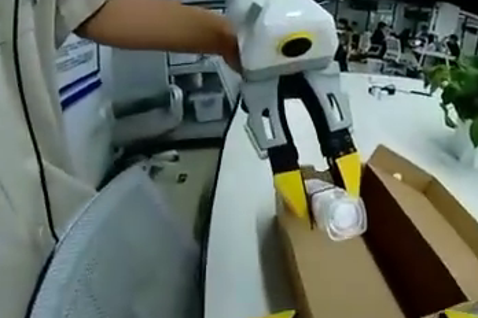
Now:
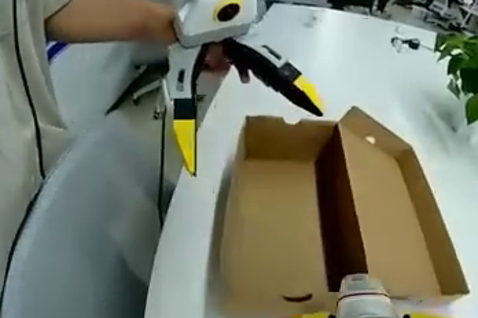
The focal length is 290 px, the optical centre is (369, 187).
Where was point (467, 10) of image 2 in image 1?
[420, 52]
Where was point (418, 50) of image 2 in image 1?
[395, 94]
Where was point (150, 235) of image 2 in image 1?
[190, 306]
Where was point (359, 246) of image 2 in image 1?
[436, 267]
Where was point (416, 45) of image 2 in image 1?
[393, 91]
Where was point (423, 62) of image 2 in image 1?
[405, 104]
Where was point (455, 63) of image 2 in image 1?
[448, 94]
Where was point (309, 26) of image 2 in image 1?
hidden
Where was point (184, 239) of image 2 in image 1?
[235, 304]
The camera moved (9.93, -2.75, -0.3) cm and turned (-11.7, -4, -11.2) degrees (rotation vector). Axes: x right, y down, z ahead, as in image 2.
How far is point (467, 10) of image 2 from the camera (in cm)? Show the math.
In image 1: (420, 52)
Lens distortion: too large to triangulate
Estimated depth ≈ 495.7 cm
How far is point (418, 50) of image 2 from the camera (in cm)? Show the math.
In image 1: (395, 94)
Lens distortion: too large to triangulate
Estimated depth ≈ 120.5 cm
